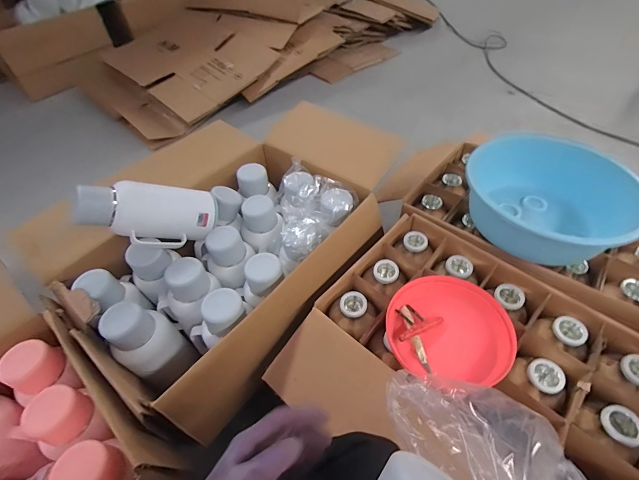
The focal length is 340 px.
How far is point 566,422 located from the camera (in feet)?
1.855

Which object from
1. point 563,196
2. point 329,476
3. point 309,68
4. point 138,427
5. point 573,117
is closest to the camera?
point 329,476

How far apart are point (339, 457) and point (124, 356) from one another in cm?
53.4

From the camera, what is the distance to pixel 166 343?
2.460 feet

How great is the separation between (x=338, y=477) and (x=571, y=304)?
0.598 meters

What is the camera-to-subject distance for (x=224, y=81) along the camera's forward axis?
1.681 metres

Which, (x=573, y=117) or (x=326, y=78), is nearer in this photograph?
(x=573, y=117)

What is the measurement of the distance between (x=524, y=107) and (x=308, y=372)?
1.685 metres

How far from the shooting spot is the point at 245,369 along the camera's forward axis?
2.281ft

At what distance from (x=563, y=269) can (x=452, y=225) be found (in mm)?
258

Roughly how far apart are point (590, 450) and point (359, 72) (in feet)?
6.275

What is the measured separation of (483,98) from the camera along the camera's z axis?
1759 millimetres

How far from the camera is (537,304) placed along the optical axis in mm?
729

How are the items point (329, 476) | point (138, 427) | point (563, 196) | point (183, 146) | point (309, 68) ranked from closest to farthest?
1. point (329, 476)
2. point (138, 427)
3. point (563, 196)
4. point (183, 146)
5. point (309, 68)

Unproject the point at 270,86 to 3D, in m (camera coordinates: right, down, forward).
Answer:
(-0.245, -0.761, 1.688)

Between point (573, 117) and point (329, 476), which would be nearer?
point (329, 476)

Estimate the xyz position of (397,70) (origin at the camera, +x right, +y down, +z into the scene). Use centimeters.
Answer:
(44.7, -97.1, 194.3)

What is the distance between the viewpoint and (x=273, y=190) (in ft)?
3.276

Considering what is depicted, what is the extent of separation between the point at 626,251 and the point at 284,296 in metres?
0.803

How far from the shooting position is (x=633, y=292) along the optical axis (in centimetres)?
72.0

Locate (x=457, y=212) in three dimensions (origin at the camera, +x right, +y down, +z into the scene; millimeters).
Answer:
(368, -73, 909)

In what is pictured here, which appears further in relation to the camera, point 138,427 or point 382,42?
point 382,42

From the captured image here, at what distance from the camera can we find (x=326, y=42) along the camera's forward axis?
1723 mm
